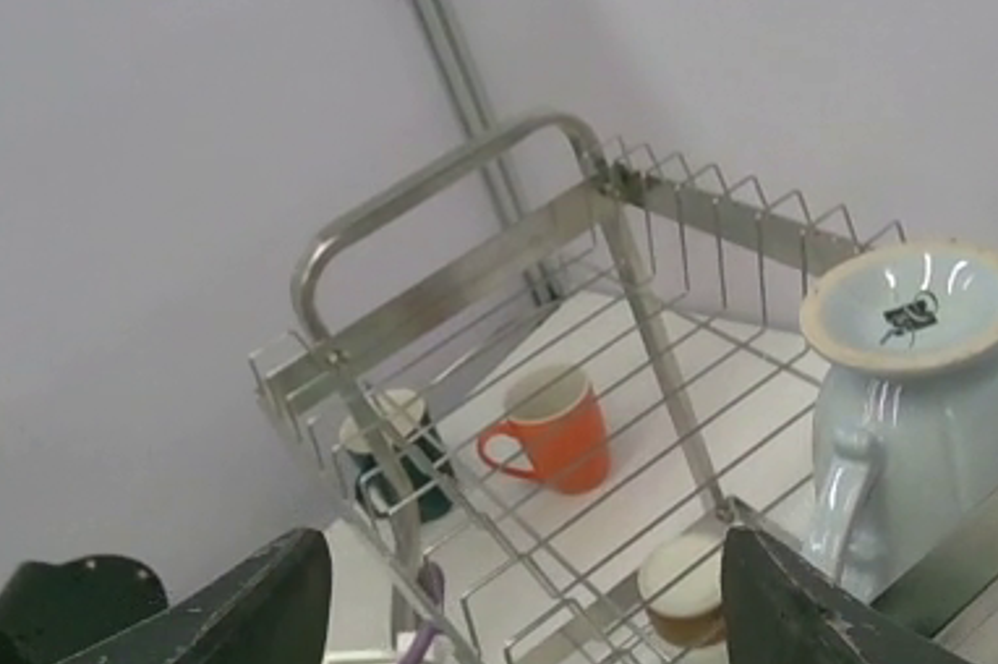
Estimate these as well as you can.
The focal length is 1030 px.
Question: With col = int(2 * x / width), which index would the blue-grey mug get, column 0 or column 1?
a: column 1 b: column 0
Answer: a: column 1

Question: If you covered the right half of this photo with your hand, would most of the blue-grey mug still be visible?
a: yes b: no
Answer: b: no

